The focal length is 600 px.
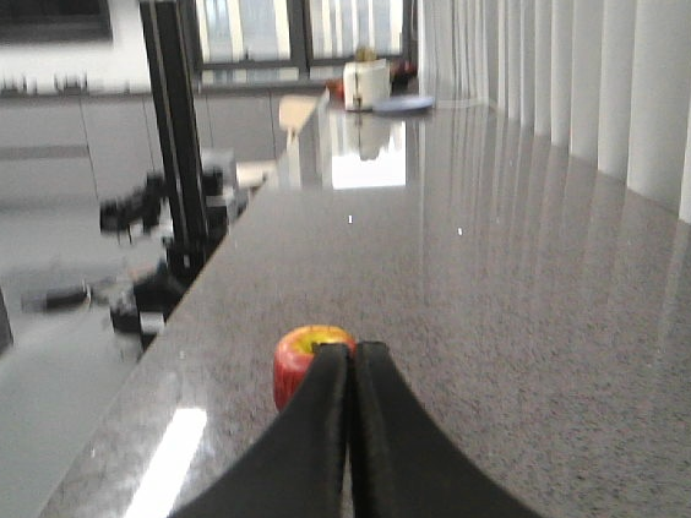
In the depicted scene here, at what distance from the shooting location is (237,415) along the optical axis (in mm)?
482

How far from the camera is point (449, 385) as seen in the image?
0.497m

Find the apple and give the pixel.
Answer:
(298,363)

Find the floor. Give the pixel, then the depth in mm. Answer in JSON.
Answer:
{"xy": [16, 452], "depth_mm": 1844}

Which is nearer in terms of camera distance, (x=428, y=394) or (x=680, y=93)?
(x=428, y=394)

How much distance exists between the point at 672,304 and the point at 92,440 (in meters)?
0.537

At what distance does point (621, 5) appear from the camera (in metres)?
0.946

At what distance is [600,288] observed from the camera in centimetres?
64.1

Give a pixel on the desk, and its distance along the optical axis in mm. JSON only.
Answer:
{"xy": [488, 330], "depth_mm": 577}

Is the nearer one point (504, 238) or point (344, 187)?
point (504, 238)

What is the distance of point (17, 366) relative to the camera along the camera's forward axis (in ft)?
7.568

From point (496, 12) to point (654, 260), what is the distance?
1203 mm

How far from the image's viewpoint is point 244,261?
0.802 meters

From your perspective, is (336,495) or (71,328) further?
(71,328)

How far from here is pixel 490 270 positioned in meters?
0.709

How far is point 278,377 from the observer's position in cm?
43.6

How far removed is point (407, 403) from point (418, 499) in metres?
0.026

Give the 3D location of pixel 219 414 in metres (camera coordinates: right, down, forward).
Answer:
(-0.098, 0.122, 0.483)

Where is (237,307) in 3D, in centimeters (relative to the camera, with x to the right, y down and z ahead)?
(-11.8, 5.3, 66.5)

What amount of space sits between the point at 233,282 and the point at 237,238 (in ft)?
0.566
